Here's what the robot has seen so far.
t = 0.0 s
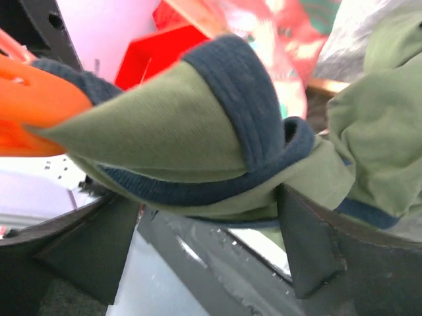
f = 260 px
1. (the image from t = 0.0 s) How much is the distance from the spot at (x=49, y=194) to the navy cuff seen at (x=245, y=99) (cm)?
86.1
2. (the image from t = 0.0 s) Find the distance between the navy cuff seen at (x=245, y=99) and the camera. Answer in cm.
9.7
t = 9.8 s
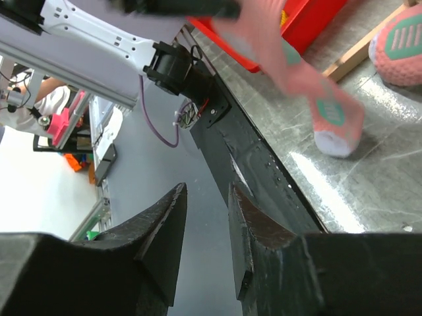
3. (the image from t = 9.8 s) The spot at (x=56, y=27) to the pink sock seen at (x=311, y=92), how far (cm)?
44.1
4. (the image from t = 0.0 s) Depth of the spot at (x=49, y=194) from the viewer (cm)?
77.4
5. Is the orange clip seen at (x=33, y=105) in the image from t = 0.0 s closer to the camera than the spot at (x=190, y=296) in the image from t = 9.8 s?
Yes
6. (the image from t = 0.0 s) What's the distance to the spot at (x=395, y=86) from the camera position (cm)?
20.1
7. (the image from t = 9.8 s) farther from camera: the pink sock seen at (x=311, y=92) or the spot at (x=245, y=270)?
pink sock seen at (x=311, y=92)
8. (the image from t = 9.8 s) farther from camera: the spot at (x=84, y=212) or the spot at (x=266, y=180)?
spot at (x=84, y=212)
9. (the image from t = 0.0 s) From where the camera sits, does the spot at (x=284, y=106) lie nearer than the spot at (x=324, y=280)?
No
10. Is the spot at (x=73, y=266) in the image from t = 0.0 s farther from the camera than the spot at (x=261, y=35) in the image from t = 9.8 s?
No
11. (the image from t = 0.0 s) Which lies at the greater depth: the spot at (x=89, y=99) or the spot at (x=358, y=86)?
spot at (x=358, y=86)
